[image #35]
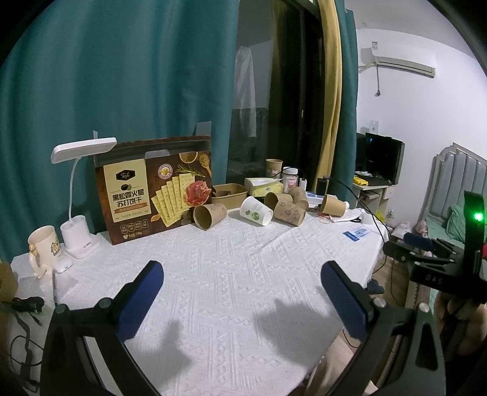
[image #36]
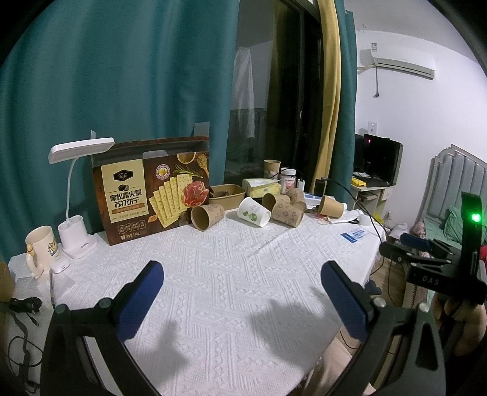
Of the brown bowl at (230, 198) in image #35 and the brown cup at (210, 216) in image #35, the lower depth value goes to the brown cup.
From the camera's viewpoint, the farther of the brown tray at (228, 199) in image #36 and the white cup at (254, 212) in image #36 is the brown tray.
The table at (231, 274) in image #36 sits 375 millimeters from the camera.
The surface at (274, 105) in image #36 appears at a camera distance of 1261 millimeters.
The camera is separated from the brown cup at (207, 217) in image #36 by 548 millimeters.
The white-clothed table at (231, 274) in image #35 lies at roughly 373 millimeters from the camera.
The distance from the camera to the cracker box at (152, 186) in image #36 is 444 millimeters.
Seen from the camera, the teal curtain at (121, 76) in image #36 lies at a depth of 352 millimeters.
